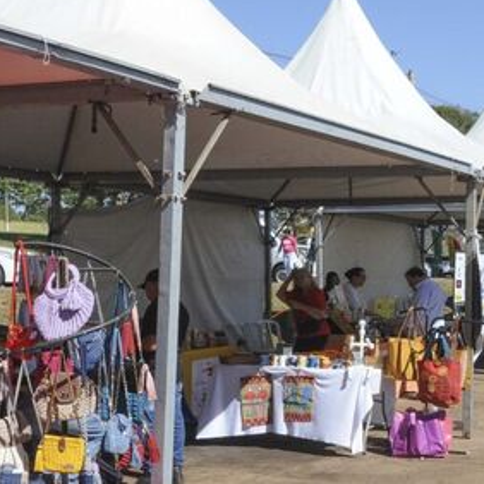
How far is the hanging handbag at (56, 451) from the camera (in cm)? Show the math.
Endpoints: (34, 454), (86, 454)
Actual span ≈ 30.7 cm
Span in pixels = 86 - 34 = 52 px
Focal length ≈ 1150 px
Depth = focal length × actual span / span in pixels = 1150 × 30.7 / 52 = 678.9 cm
